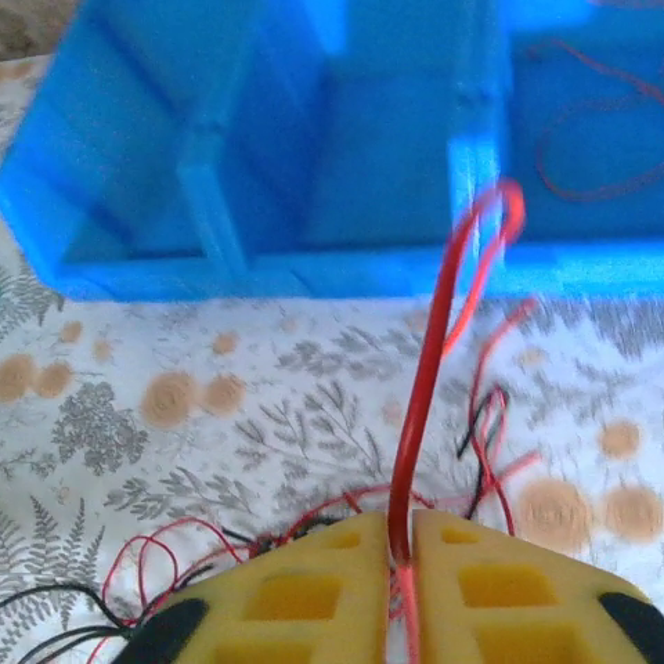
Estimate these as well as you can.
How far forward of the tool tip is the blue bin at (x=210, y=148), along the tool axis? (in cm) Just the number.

24.4

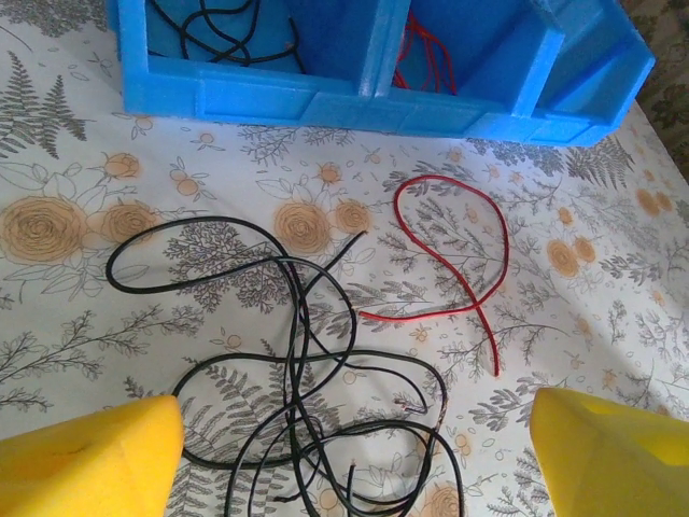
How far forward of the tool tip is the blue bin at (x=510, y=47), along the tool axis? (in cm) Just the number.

32.5

